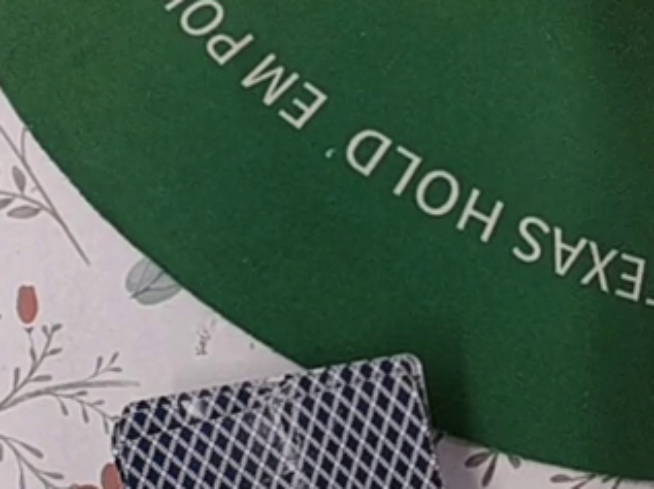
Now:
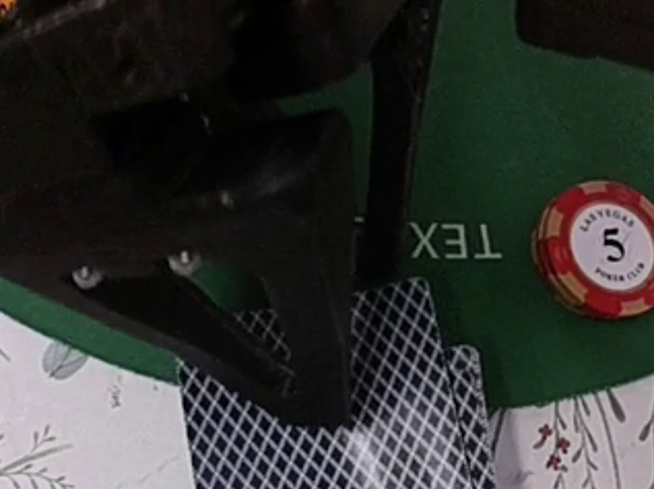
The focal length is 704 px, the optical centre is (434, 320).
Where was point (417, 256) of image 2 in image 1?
[586, 284]
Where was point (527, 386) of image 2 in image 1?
[653, 460]
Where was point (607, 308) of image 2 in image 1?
out of view
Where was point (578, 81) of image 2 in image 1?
out of view
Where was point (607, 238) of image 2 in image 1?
out of view
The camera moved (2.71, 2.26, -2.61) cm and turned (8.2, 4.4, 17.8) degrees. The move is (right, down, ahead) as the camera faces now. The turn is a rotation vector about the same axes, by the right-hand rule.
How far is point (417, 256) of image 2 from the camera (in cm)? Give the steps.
In image 1: (586, 284)
Lens distortion: small
Corrected for the turn = (586, 284) rotated by (-8.2, -4.4, -17.8) degrees = (528, 347)
Shift in x = 528 - 417 = 111 px
Pixels from centre = 528 - 434 = 94 px
Depth = (focal length · move right - pixels from centre · move ahead) / shift = (704 · 2.71 - 94 · (-2.61)) / 111 = (1907.84 - (-245.34)) / 111 = 2153.18 / 111 = 19.4 cm
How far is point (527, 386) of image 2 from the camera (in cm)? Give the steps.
In image 1: (653, 460)
Lens distortion: too large to triangulate
Depth by eye ≈ 18.6 cm
